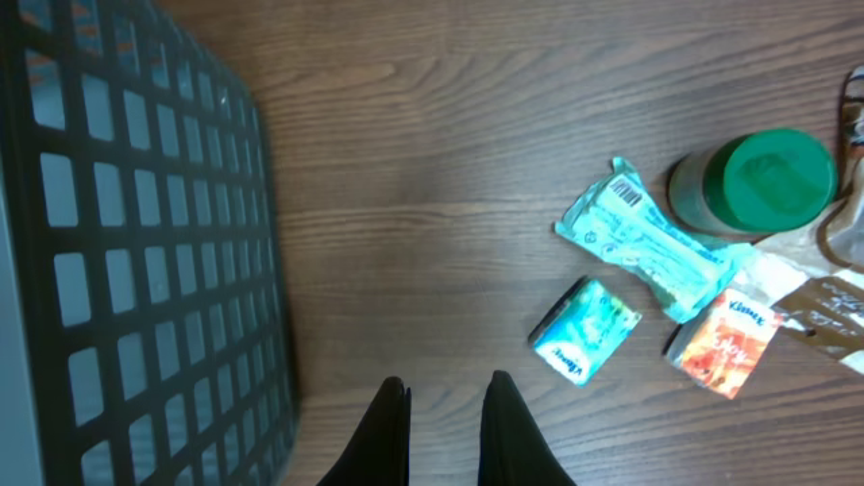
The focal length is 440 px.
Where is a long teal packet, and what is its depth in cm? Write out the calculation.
Pixel: (613, 223)
Edges: (587, 189), (721, 289)
Size in the image = sqrt((721 - 587)**2 + (289 - 189)**2) = 167 px
Actual size ~ 12.4 cm
Depth = focal length * actual size / size in the image = 440 * 12.4 / 167 = 32.7 cm
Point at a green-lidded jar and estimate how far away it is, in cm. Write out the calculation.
Pixel: (753, 186)
Edges: (745, 137), (761, 233)
Size in the image = sqrt((761 - 745)**2 + (233 - 137)**2) = 97 px
Actual size ~ 6.1 cm
Depth = focal length * actual size / size in the image = 440 * 6.1 / 97 = 27.7 cm
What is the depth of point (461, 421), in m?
0.071
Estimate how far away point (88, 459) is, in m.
0.149
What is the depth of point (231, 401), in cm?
25.7
